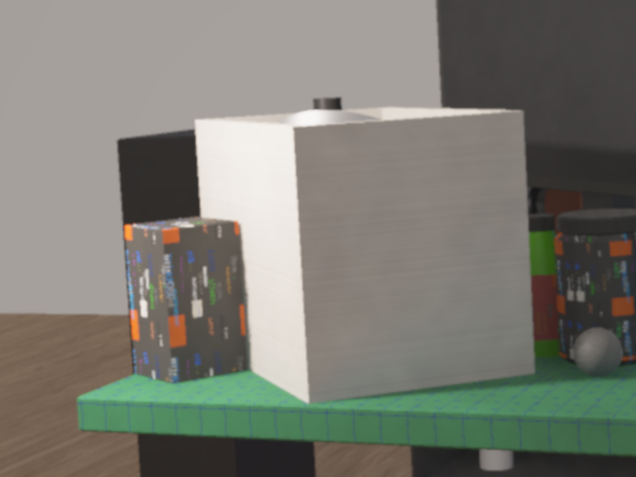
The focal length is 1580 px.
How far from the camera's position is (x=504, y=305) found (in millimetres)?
1303

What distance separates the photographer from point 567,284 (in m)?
1.331

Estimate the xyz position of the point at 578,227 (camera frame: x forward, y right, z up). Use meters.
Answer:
(1.319, 0.219, 0.010)

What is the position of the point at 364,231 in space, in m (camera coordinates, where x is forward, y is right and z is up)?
(1.257, 0.037, 0.006)

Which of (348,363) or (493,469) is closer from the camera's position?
(348,363)

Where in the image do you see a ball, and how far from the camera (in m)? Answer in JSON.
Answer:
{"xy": [597, 352], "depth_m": 1.268}

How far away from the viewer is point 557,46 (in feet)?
5.136

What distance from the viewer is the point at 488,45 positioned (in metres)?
1.692

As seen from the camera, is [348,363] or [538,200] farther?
[538,200]

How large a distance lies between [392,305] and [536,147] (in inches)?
16.32

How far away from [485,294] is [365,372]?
0.396 feet

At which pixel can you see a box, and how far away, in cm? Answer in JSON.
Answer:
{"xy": [186, 298], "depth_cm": 136.6}

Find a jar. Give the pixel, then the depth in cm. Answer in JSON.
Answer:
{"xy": [605, 280], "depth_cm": 131.1}

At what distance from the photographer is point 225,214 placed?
143.9 cm

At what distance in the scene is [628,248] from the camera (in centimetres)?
131.0

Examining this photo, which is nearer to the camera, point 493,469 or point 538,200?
point 538,200

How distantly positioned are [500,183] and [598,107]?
0.259 m

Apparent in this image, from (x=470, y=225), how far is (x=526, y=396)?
150 millimetres

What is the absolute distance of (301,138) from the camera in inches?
48.54

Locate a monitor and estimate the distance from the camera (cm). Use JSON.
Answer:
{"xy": [628, 41], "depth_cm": 145.1}

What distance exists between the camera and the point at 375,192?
1257 mm
